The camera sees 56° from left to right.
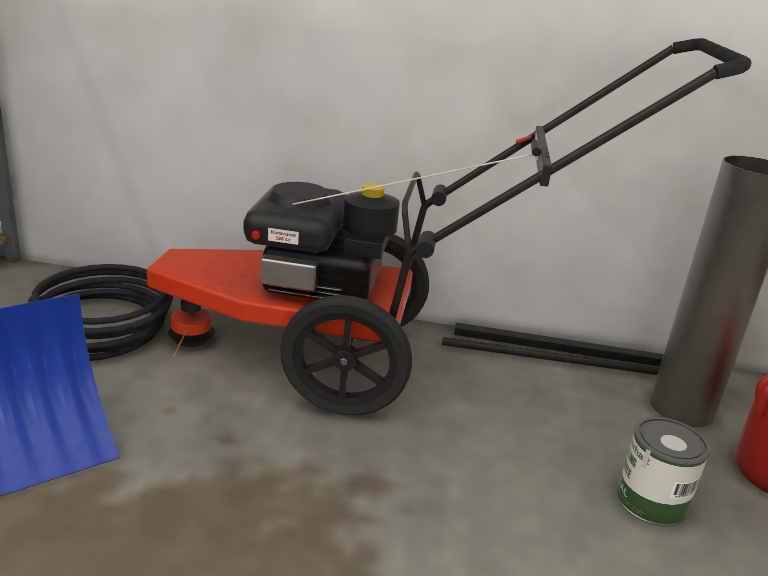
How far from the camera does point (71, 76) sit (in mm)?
2307

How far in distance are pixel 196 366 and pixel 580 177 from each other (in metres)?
1.279

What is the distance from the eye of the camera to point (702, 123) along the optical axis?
2083 millimetres

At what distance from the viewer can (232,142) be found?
7.609 ft

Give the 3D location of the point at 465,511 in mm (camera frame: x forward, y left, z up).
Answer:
(1661, -187, -514)

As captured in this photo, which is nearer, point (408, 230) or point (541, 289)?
point (408, 230)

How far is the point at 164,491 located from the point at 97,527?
0.161 metres

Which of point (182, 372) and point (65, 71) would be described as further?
point (65, 71)

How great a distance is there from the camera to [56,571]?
1405 mm

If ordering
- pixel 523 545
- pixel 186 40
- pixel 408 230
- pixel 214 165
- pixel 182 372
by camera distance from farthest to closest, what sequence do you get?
1. pixel 214 165
2. pixel 186 40
3. pixel 182 372
4. pixel 408 230
5. pixel 523 545

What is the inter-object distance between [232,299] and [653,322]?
1358mm

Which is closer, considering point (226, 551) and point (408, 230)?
point (226, 551)

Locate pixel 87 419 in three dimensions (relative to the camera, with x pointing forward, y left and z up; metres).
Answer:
(1.733, 0.711, -0.316)

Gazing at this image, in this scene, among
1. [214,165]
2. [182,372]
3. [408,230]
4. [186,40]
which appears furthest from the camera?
[214,165]

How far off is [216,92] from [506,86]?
0.895 meters

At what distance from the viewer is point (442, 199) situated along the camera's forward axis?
2.087 m

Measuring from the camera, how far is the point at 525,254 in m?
2.329

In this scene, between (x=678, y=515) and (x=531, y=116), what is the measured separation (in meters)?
1.166

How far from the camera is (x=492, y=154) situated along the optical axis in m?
2.210

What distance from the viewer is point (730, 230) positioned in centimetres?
182.4

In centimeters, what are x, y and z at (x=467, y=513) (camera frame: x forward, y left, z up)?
(165.6, -19.1, -51.7)

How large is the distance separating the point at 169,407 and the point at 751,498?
150.1 centimetres

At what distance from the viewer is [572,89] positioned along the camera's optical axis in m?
2.097
